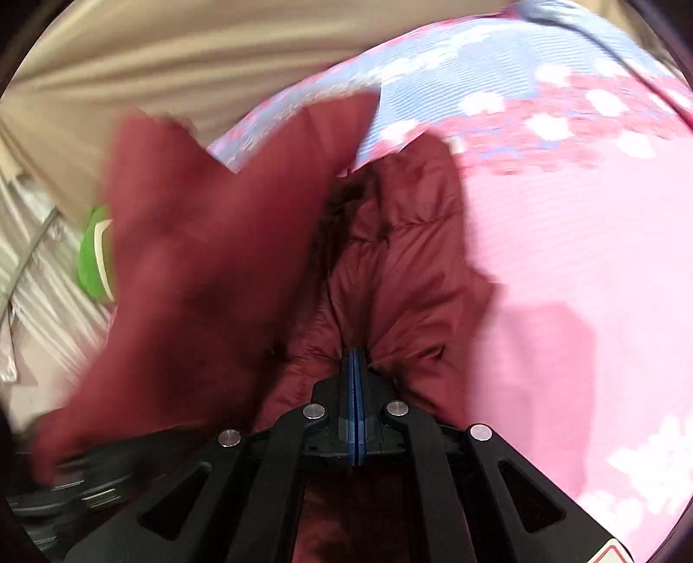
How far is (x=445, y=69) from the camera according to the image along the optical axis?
0.250 meters

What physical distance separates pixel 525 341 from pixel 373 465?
0.107 m

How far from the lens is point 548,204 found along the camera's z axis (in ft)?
0.471

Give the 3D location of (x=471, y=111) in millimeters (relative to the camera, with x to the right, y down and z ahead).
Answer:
(129, -191, 216)

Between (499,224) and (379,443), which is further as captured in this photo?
(499,224)

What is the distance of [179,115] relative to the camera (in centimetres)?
40.3

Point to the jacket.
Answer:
(390,277)

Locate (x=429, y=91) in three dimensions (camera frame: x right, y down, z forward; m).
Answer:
(0.099, -0.249, 0.255)

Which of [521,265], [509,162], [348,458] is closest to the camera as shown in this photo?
[348,458]

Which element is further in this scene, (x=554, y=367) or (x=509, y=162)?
(x=509, y=162)

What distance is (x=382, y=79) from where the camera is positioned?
12.07 inches

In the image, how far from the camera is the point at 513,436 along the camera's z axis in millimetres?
102

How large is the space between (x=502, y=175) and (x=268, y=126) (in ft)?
1.373

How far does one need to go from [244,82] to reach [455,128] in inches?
16.84

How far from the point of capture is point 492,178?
0.179m

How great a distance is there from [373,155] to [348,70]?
0.859ft

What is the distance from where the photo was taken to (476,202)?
179mm

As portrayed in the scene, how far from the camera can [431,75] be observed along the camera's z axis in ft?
0.853
